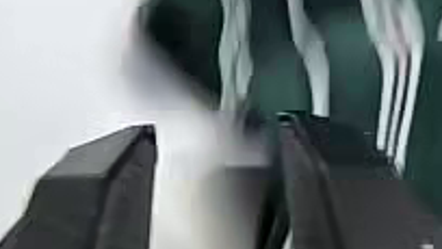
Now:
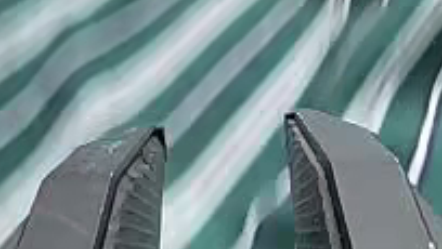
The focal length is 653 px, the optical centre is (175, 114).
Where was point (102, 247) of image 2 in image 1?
on the gripper
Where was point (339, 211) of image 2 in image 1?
on the gripper
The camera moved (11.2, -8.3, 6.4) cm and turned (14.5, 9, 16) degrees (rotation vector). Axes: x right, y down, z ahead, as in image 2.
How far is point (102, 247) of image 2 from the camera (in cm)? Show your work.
In image 1: it moves with the camera, so can't triangulate
Estimated depth: about 6.9 cm
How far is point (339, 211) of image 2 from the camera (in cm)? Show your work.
In image 1: it moves with the camera, so can't triangulate
Estimated depth: about 7.1 cm
